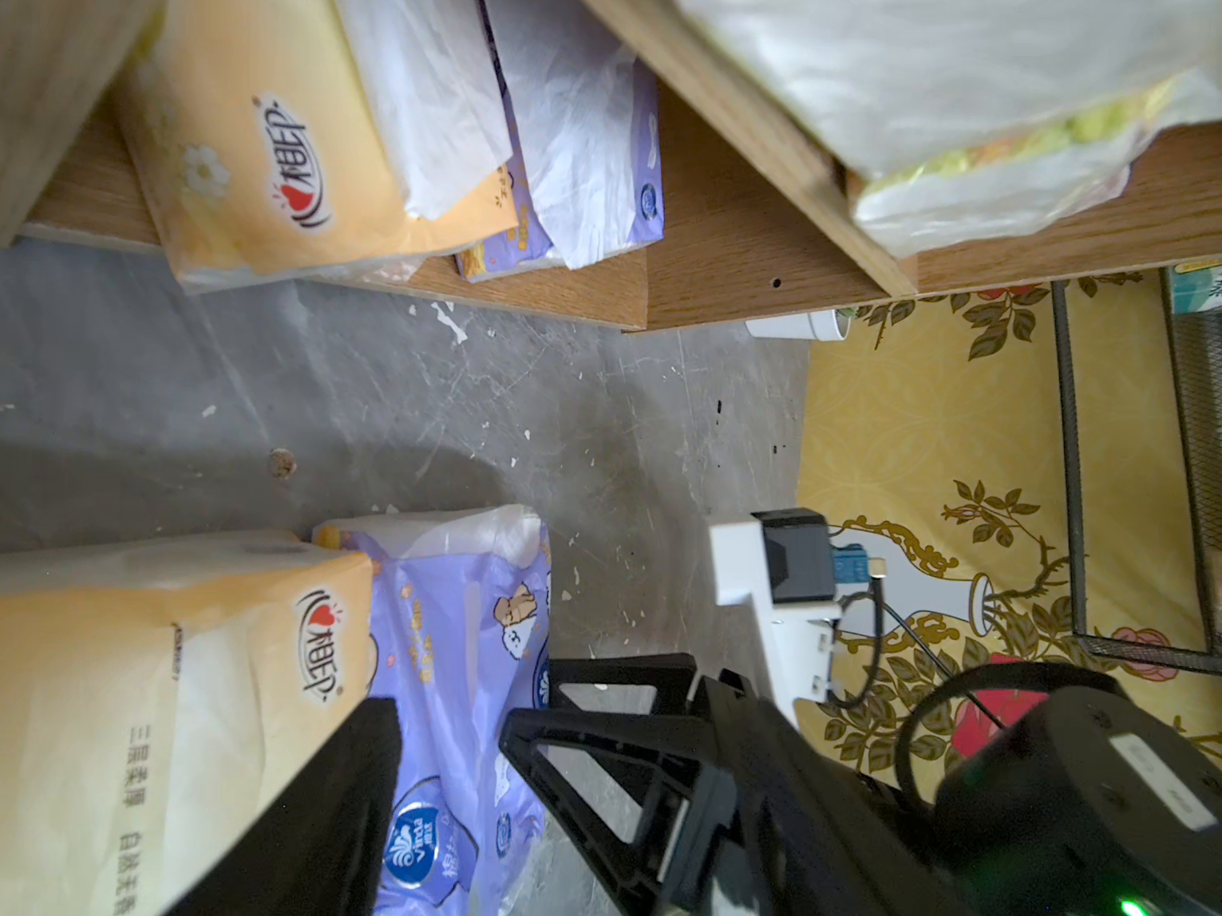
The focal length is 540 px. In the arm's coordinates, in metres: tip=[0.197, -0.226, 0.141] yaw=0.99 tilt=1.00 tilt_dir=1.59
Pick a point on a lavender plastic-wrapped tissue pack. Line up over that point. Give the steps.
Lavender plastic-wrapped tissue pack: at (460, 568)
Spot straight below the gripper: (315, 630)
Offset right in the image ~ 0.058 m
Offset up in the image ~ 0.005 m
Image right, in the arm's axes = (cos(yaw), sin(yaw)) = (cos(0.99), sin(0.99)) = (0.549, 0.836)
Image up, in the arm's axes = (-sin(yaw), cos(yaw)) = (-0.836, 0.549)
Move = offset right * image right + offset up * image up = 0.058 * (0.549, 0.836) + 0.005 * (-0.836, 0.549) = (0.028, 0.051) m
Goal = tip + move = (0.197, -0.226) + (0.028, 0.051) = (0.225, -0.175) m
Length of the move = sqrt(0.028**2 + 0.051**2) = 0.058 m
Lined up before moving (within 0.02 m)? 0.058 >= 0.02, so no
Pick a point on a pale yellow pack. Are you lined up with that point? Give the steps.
Pale yellow pack: at (274, 195)
Spot straight below the gripper: (315, 630)
Offset right in the image ~ -0.019 m
Offset up in the image ~ 0.102 m
Image right, in the arm's axes = (cos(yaw), sin(yaw)) = (cos(0.99), sin(0.99)) = (0.549, 0.836)
Image up, in the arm's axes = (-sin(yaw), cos(yaw)) = (-0.836, 0.549)
Move = offset right * image right + offset up * image up = -0.019 * (0.549, 0.836) + 0.102 * (-0.836, 0.549) = (-0.096, 0.040) m
Goal = tip + move = (0.197, -0.226) + (-0.096, 0.040) = (0.101, -0.186) m
Length of the move = sqrt((-0.096)**2 + 0.040**2) = 0.104 m
Lined up (within 0.02 m)? 0.104 >= 0.02, so no
